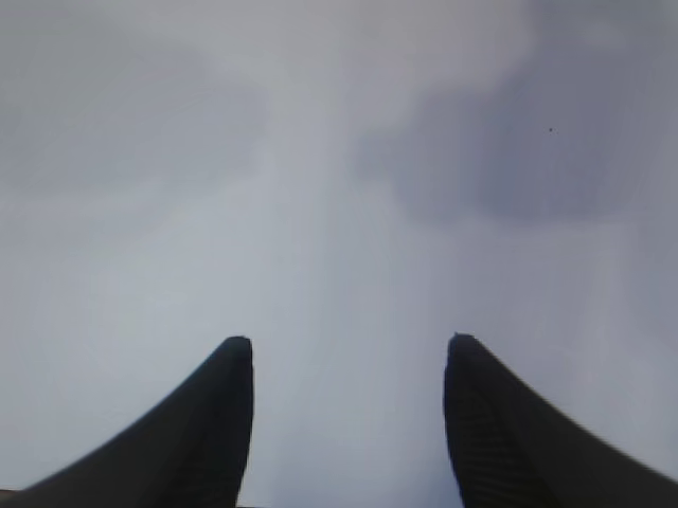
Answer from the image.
Q: Say the depth of the surface at (296,421). In inches, please. Roughly is fine. Spell it out.
A: Eleven inches
Q: The surface at (84,145) is less than 20 inches from camera, true? (Y/N)
A: Y
Q: Can you tell if the surface at (360,249) is more than 20 inches away from the camera? (Y/N)
A: N
Q: In this picture, how far from the camera is the surface at (11,222), in inches? Roughly is fine. Spell it out.
A: Ten inches
Q: What's the length of the vector from the surface at (296,421) to the surface at (271,465), in inches? Roughly is fine. Spell it out.
A: One inch
Q: Estimate the camera's range to the surface at (617,198). In inches, please. Roughly is fine. Spell it out.
A: Ten inches
Q: Between the surface at (617,198) and the surface at (11,222), what's the distance, in inches? Roughly is fine. Spell it out.
A: Twelve inches
